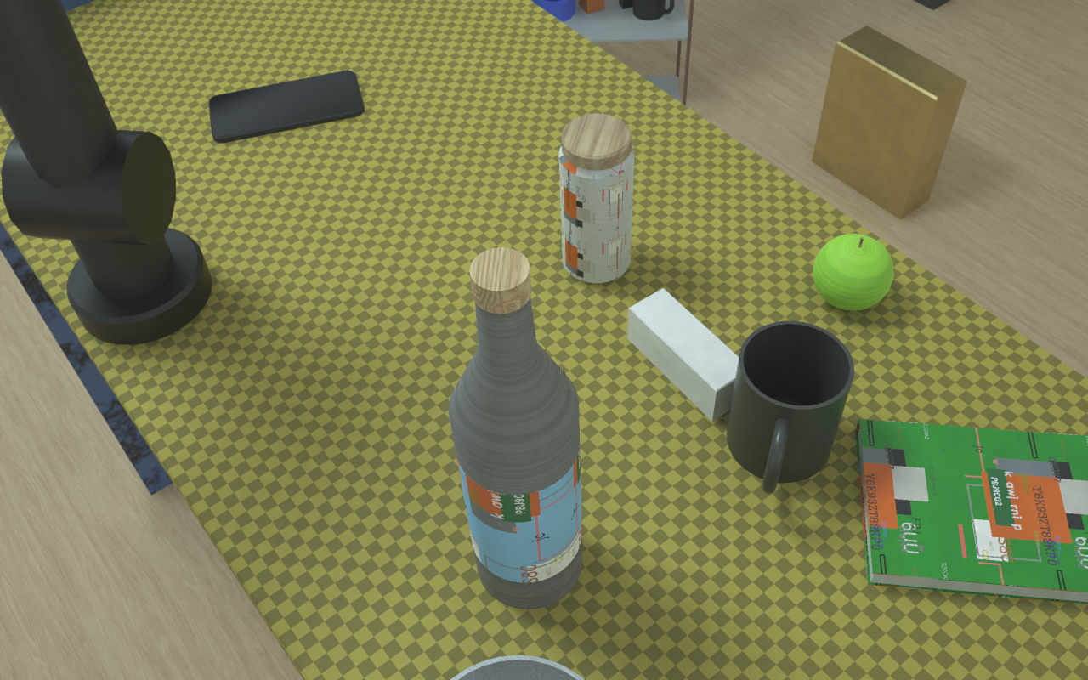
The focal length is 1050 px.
Which is at less depth: the bottle near (518, 444) or the surface at (1003, 371)? -> the bottle near (518, 444)
Which is at less depth: the surface at (182, 187) or the mug near (793, 379)? -> the mug near (793, 379)
Which is at less depth: the jar near (596, 197) or the surface at (41, 623)? -> the jar near (596, 197)
Which is at less depth: the surface at (520, 567) or the surface at (870, 350)? -> the surface at (520, 567)
Which is at less depth: the surface at (533, 263) or the surface at (939, 430)? -> the surface at (939, 430)
What distance is the block near (684, 352) from the camera at? -> 81.8 cm
I'm wondering how far the mug near (793, 379) is from the block near (684, 352). -> 8.6 cm
